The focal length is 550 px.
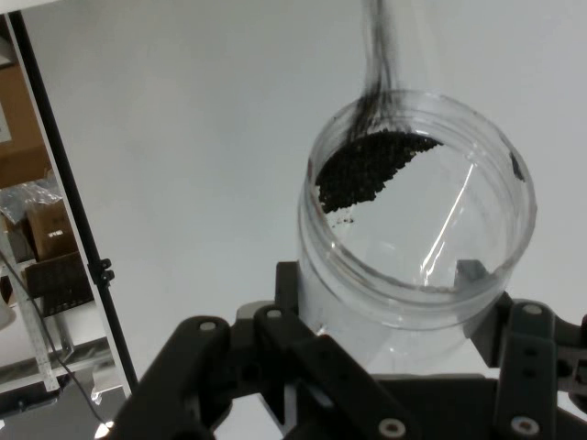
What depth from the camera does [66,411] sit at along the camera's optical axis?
3195mm

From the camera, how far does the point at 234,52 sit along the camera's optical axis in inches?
37.22

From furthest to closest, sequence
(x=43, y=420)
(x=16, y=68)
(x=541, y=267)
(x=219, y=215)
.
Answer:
(x=43, y=420) > (x=16, y=68) > (x=219, y=215) > (x=541, y=267)

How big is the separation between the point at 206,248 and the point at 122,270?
0.16m

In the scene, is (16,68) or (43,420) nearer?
(16,68)

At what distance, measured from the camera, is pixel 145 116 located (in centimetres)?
96.7

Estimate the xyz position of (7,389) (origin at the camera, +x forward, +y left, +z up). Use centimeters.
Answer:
(319.3, 163.5, -97.1)

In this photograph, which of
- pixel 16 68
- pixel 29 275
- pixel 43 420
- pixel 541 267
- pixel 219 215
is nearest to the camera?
pixel 541 267

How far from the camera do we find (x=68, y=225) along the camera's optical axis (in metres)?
1.64

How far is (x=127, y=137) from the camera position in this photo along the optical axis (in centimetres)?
97.4

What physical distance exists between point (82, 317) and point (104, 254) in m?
2.40

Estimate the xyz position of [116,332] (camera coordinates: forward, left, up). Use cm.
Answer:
(91.0, 28.9, -18.4)

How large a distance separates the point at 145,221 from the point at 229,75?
29.5 centimetres

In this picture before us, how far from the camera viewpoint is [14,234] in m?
2.76

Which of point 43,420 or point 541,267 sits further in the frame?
point 43,420

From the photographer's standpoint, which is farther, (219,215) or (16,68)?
(16,68)

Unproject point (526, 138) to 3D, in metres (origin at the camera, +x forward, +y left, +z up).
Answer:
(0.897, -0.371, 0.130)

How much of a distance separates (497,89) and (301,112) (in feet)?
1.05

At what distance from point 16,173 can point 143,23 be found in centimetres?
50.2

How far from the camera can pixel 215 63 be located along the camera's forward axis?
0.95m

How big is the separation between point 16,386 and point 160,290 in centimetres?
271.0

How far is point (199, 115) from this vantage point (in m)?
0.96

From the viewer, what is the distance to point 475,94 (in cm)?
91.0
